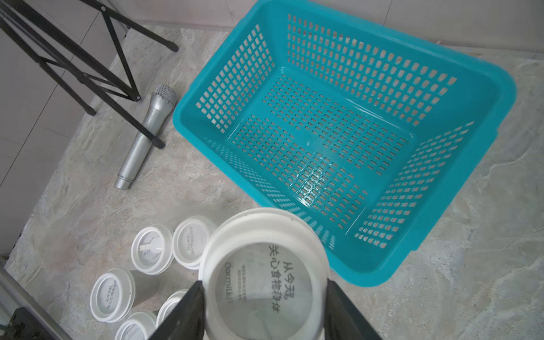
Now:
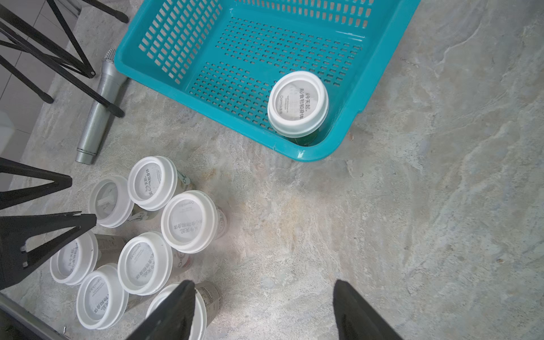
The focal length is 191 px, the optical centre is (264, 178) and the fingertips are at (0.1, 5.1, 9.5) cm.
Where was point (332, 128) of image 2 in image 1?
[386, 259]
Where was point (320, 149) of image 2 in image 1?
[370, 279]
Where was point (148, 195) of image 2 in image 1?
[190, 255]
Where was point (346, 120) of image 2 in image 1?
[402, 253]
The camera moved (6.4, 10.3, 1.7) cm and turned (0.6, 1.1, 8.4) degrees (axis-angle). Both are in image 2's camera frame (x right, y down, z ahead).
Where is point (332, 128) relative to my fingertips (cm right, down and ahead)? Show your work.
Same point in image 1: (386, 259)
Lens distortion: small, but non-square pixels can throw off triangulation
Depth by eye: about 17.6 cm
Right of the camera: about 6.3 cm
Down from the camera: about -4.3 cm
Offset = (right, down, depth) - fingertips = (6.3, -4.3, 17.6) - (0.1, 5.1, 9.5) = (6.2, -9.4, 8.1) cm
Between the fingers? no
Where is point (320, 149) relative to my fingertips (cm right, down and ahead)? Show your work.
Same point in image 1: (370, 279)
Lens distortion: small, but non-square pixels can throw off triangulation
Depth by eye: about 17.5 cm
Right of the camera: about 5.1 cm
Down from the camera: about -2.4 cm
Offset = (right, down, depth) - fingertips = (5.1, -2.4, 17.5) - (0.1, 5.1, 9.5) = (5.0, -7.5, 8.0) cm
Between the fingers? no
